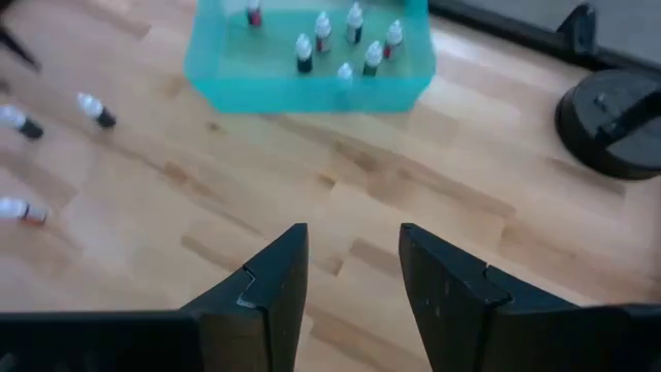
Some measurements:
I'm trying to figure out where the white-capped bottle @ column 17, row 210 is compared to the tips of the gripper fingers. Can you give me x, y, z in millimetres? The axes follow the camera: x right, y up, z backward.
(-304, -6, -204)
